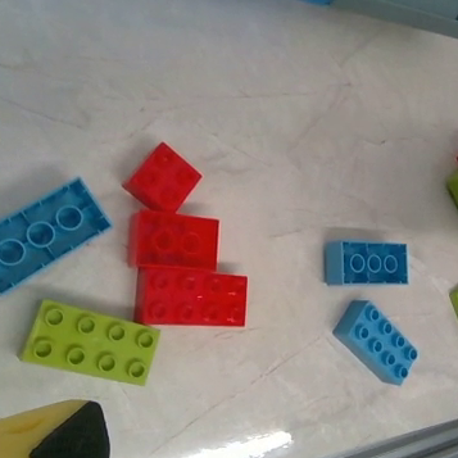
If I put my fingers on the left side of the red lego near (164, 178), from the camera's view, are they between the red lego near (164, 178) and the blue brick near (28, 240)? Yes.
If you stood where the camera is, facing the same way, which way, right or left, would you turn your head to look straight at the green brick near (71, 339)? Left.
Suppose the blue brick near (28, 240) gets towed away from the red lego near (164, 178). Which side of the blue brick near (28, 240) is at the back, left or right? Right.
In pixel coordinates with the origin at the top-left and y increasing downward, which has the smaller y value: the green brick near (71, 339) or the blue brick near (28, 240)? The blue brick.
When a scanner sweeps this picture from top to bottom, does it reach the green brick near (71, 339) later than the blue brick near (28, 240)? Yes.
